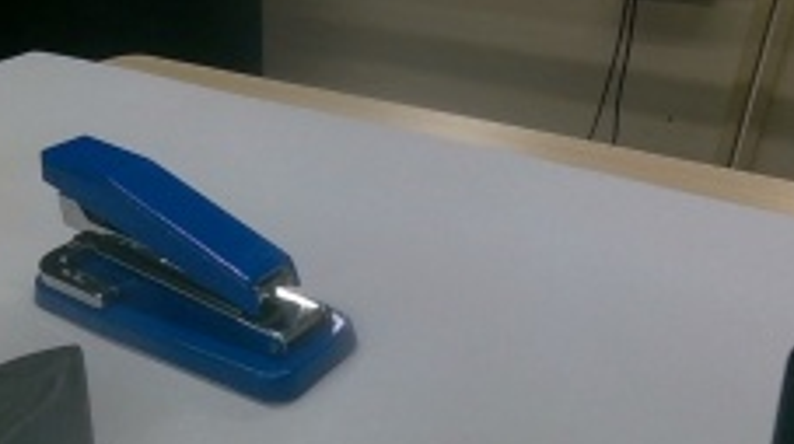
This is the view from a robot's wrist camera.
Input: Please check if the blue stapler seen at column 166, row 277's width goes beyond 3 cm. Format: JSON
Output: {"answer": true}
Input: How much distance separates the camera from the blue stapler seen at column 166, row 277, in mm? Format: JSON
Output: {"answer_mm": 279}
